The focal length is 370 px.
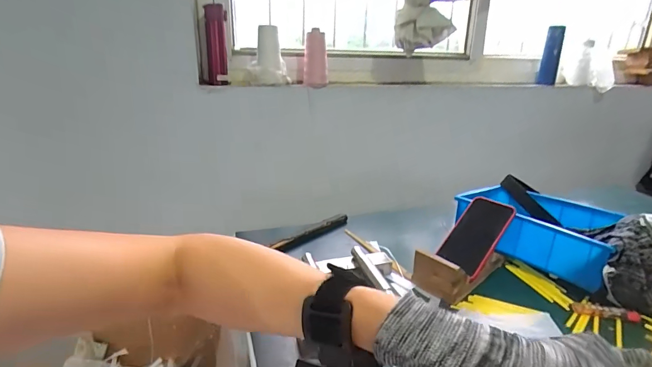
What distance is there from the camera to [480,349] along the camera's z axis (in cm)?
19.4

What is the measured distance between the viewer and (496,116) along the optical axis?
1493mm

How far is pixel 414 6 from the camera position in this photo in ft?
3.69

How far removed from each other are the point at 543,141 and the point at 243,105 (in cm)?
125.6

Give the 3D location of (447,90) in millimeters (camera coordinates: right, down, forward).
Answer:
(443, -340, 1357)

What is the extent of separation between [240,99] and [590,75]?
1.30m

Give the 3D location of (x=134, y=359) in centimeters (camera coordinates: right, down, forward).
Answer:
(-52.1, 47.7, 101.2)

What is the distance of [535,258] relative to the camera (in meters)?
0.66

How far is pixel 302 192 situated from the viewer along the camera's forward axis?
178.6cm

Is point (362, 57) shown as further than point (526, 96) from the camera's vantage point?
No

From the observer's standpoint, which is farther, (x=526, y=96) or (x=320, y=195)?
(x=320, y=195)

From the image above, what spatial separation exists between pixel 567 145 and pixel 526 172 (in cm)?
19.3

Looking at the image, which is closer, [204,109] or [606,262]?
[606,262]

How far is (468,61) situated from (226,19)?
85.7cm

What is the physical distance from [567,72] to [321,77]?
0.98 meters

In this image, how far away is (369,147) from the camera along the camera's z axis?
1.59m

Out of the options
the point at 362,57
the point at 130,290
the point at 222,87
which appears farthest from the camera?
the point at 362,57

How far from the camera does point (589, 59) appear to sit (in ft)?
4.56

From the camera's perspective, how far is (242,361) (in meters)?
0.82

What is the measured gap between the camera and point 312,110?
134.9 cm

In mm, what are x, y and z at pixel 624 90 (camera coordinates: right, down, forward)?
(1158, -362, 1448)

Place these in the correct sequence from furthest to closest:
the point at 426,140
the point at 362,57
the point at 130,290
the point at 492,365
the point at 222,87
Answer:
the point at 426,140 → the point at 362,57 → the point at 222,87 → the point at 130,290 → the point at 492,365

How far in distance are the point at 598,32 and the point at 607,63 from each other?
306mm
